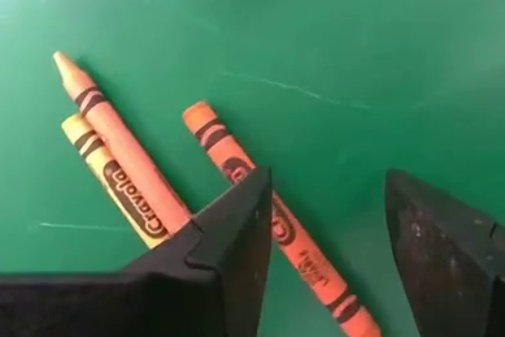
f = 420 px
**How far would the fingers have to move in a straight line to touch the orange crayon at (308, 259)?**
2.4 centimetres from the fingertips.

